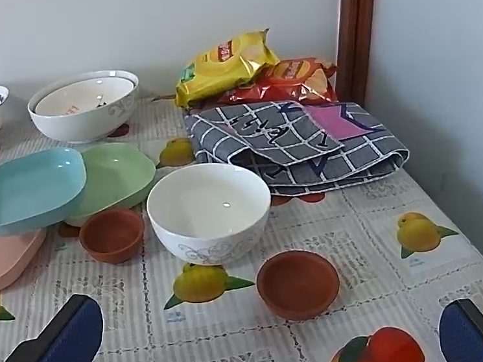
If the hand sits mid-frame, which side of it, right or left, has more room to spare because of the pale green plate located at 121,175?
right

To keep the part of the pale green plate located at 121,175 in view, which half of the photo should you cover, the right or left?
right

